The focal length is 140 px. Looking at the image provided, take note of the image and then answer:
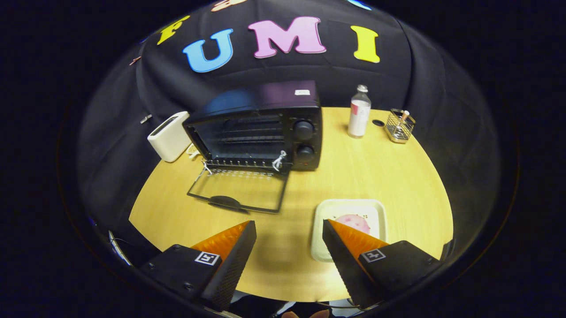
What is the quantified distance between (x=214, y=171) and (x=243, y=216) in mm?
209

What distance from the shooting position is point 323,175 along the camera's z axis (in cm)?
35.5

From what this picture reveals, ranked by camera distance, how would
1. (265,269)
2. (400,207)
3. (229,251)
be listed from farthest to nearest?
(400,207) > (265,269) > (229,251)

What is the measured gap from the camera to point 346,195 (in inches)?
12.05

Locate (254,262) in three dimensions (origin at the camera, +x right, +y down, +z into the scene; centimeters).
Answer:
(-6.8, 23.0, 22.7)

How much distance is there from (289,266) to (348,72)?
89.8cm

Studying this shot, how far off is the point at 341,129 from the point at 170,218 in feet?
2.237

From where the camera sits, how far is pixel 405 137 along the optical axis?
0.374m

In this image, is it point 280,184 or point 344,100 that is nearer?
point 280,184

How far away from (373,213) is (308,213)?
14.5 cm

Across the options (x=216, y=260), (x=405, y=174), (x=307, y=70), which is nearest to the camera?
(x=216, y=260)

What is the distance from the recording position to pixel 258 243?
0.258 metres

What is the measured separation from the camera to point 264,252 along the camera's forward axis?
24.2 cm

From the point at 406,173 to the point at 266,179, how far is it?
39.3 centimetres

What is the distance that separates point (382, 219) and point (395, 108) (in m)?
0.846

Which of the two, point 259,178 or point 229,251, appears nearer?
point 229,251

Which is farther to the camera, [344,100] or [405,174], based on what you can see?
[344,100]

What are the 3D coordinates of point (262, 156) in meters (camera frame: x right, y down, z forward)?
(-0.072, -0.029, 0.416)

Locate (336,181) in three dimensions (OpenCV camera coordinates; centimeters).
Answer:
(12.0, 4.6, 33.6)

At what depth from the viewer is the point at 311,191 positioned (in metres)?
0.330

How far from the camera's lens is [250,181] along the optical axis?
37.4 cm

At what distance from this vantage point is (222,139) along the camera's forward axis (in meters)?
0.455

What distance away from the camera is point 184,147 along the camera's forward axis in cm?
52.1
